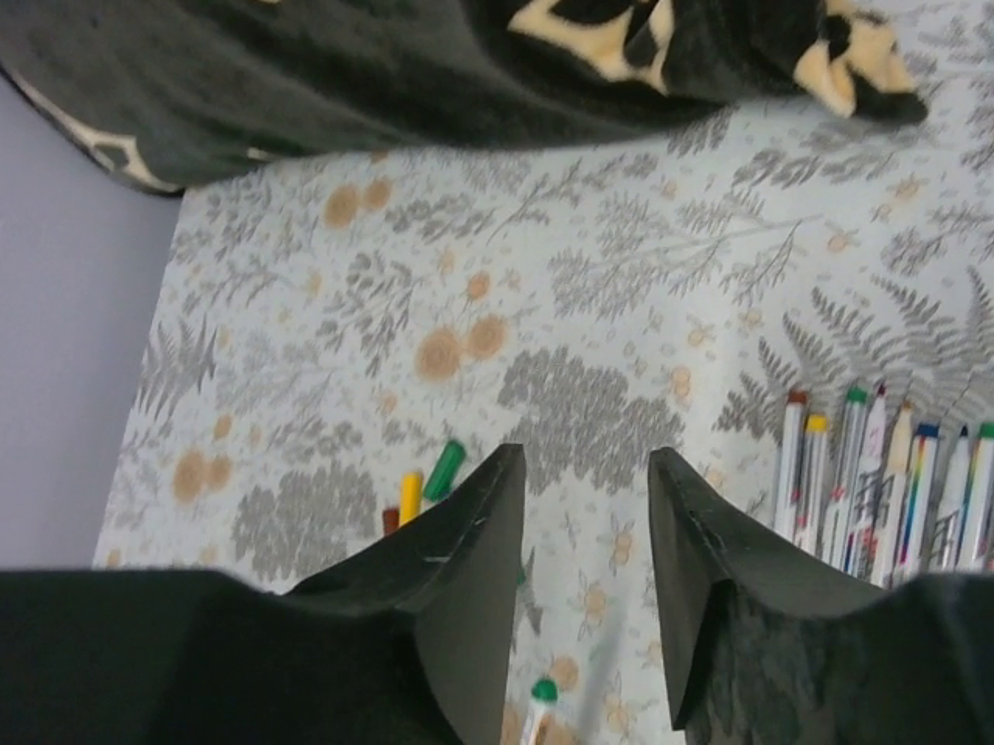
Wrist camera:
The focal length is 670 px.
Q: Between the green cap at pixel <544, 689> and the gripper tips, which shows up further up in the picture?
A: the gripper tips
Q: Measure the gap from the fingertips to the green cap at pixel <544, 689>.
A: 0.27m
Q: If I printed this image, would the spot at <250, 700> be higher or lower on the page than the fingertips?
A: lower
